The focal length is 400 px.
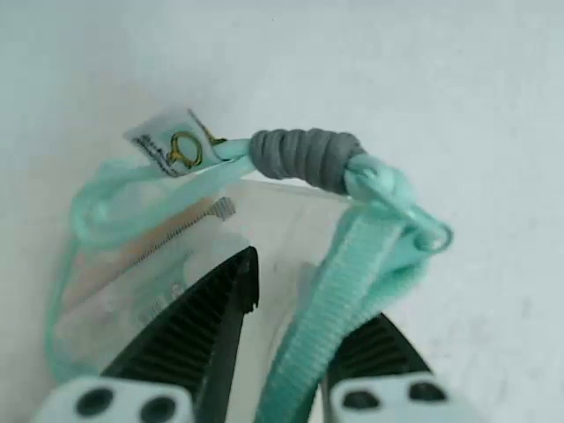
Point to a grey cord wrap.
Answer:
[304,154]

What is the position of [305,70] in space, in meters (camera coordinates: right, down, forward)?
(0.007, -0.076, 0.215)

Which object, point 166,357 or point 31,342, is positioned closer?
point 166,357

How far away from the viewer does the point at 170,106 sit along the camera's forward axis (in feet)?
0.708

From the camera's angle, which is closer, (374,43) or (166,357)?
(166,357)

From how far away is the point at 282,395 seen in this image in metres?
0.090

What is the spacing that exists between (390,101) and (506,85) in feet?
0.207

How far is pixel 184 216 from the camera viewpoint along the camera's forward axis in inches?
7.98

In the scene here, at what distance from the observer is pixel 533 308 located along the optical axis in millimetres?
223

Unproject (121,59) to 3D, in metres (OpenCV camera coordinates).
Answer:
(-0.092, -0.082, 0.215)

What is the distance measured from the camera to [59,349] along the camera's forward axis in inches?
8.13

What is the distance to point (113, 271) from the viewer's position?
20.5 centimetres

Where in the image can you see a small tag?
[172,145]

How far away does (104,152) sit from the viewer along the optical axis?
217 mm

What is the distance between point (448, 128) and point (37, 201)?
22.8cm

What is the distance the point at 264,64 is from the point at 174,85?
50 mm

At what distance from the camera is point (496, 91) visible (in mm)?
216

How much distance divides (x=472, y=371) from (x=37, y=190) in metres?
0.261
